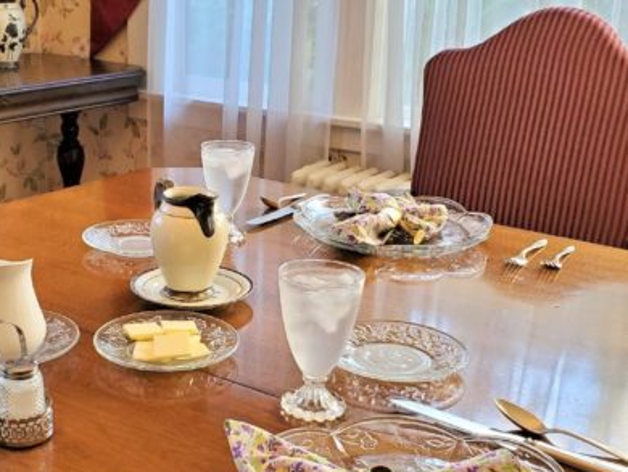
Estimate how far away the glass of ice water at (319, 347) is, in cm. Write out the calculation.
Edge pixels: (321, 259), (321, 422)
Physical size parallel to the image plane ~ 16.1 cm
Size in pixels = 422 - 259 = 163 px
Focal length ~ 920 px
Distance from the camera = focal length * physical size / size in pixels = 920 * 16.1 / 163 = 90.9 cm
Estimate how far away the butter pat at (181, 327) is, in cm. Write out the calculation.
Edge pixels: (160, 325), (197, 327)
Physical size parallel to the image plane ~ 4.3 cm
Size in pixels = sqrt((197 - 160)**2 + (327 - 325)**2) = 37 px
Distance from the camera = focal length * physical size / size in pixels = 920 * 4.3 / 37 = 106.9 cm
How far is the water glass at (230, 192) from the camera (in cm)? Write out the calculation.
Edge pixels: (231, 139), (231, 243)
Physical size parallel to the image plane ~ 16.4 cm
Size in pixels = 243 - 139 = 104 px
Distance from the camera = focal length * physical size / size in pixels = 920 * 16.4 / 104 = 145.1 cm
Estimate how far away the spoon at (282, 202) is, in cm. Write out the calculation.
Edge pixels: (259, 199), (306, 196)
Physical size parallel to the image plane ~ 8.5 cm
Size in pixels = sqrt((306 - 259)**2 + (199 - 196)**2) = 47 px
Distance from the camera = focal length * physical size / size in pixels = 920 * 8.5 / 47 = 166.4 cm
